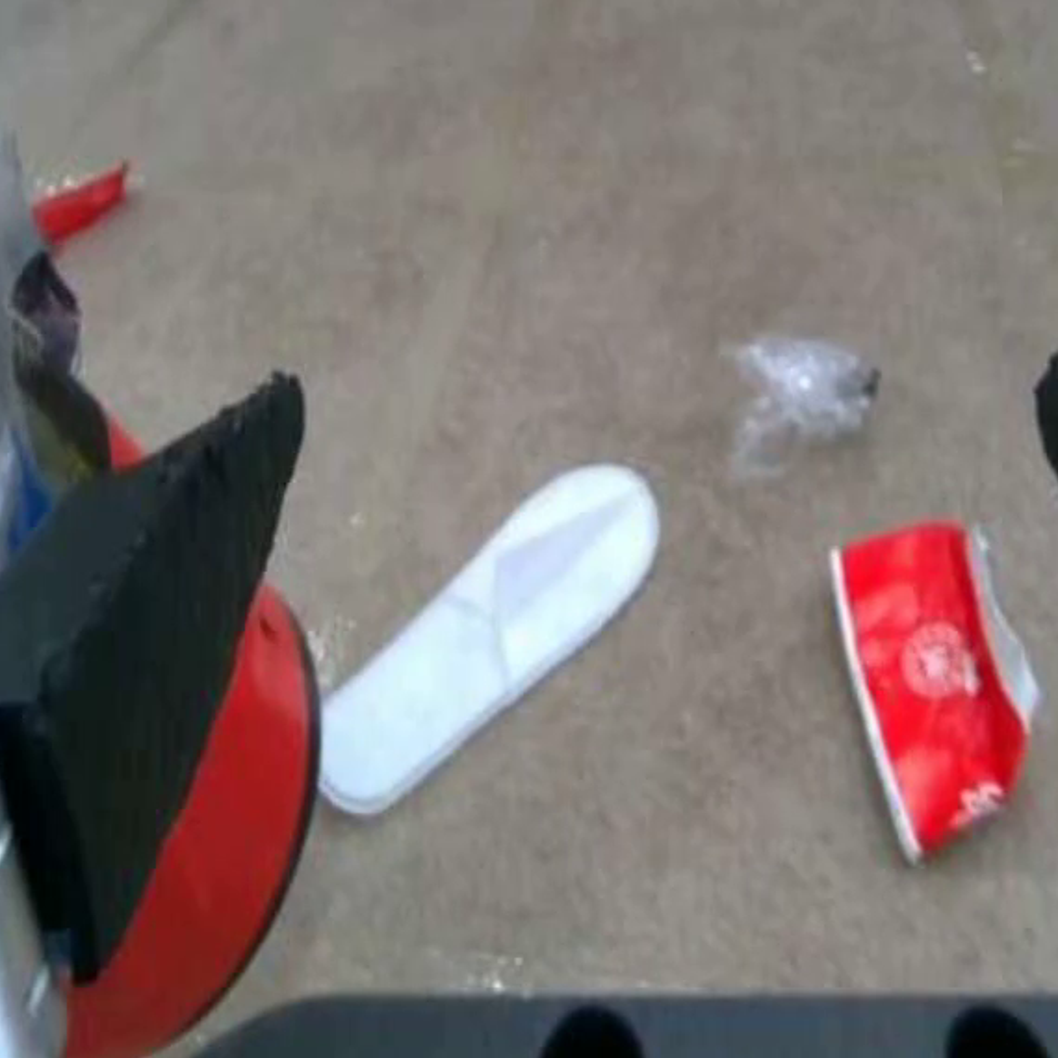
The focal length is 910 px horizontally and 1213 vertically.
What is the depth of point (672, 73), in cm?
108.6
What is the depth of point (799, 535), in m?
0.651
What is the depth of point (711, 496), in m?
0.682
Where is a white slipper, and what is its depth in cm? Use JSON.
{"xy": [500, 633], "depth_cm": 61.8}
